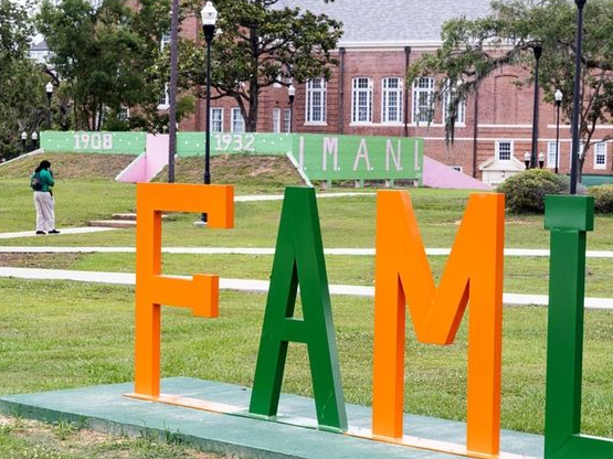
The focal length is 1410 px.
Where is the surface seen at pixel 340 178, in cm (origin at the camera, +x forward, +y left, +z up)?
(5223, -127, 191)

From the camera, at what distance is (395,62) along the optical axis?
7124 centimetres

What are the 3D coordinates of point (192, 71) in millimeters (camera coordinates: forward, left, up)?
(58656, 4732, 6593)

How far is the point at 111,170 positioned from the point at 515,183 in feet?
71.5

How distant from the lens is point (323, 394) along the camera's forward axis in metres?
8.19

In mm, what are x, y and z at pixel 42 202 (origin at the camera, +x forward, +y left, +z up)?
(30068, 5619, 576)

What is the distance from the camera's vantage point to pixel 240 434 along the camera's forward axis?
8157 millimetres

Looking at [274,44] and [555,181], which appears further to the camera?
[274,44]

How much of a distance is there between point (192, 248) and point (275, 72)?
3605 centimetres

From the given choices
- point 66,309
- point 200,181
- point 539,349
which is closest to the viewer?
point 539,349

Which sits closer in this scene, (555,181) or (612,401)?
(612,401)

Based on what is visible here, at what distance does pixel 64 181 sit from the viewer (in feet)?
160

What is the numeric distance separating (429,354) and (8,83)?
1672 cm

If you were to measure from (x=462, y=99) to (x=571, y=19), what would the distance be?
4961mm

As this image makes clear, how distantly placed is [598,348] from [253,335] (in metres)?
3.22

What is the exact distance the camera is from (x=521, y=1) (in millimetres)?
41119

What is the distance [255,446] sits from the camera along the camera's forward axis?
7.77 meters

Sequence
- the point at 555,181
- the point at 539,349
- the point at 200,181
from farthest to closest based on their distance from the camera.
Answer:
the point at 200,181, the point at 555,181, the point at 539,349

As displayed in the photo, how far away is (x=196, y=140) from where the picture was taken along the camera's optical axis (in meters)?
52.2

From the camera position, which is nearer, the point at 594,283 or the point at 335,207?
the point at 594,283

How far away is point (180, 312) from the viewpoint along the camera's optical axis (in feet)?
50.8

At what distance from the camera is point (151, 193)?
9.05 meters

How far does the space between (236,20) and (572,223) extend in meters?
52.2
